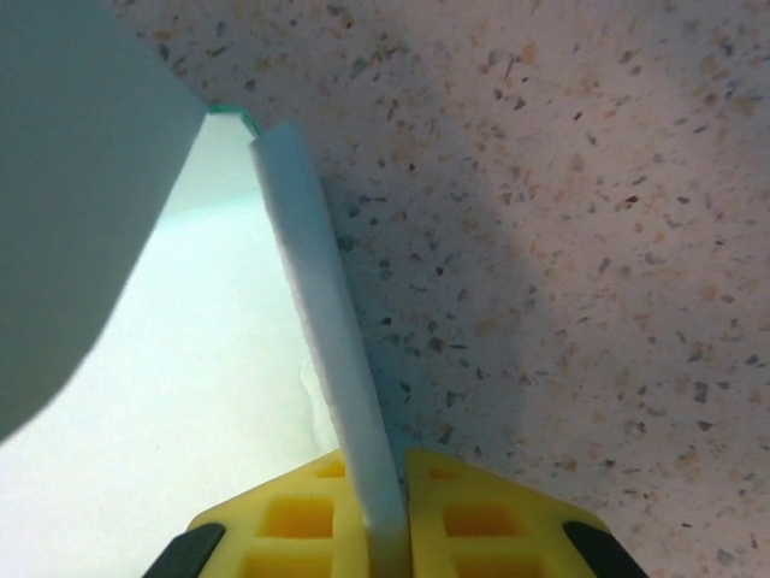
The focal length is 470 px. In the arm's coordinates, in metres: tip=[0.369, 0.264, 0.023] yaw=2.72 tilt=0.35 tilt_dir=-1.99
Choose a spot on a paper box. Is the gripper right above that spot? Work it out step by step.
Paper box: at (227, 361)
Where the gripper would land: (393, 441)
Offset right in the picture ≈ -0.035 m
Offset up in the picture ≈ 0.018 m
Picture right, in the arm's axes = (cos(yaw), sin(yaw)) = (cos(2.72), sin(2.72)) = (-0.912, 0.409)
Picture up, in the arm's axes = (-sin(yaw), cos(yaw)) = (-0.409, -0.912)
Move = offset right × picture right + offset up × picture up = -0.035 × (-0.912, 0.409) + 0.018 × (-0.409, -0.912) = (0.025, -0.031) m
Goal = tip + move = (0.369, 0.264) + (0.025, -0.031) = (0.394, 0.233) m
Length of the move = √(0.025² + (-0.031)²) = 0.040 m
Lined up (within 0.02 m)? 0.040 ≥ 0.02, so no
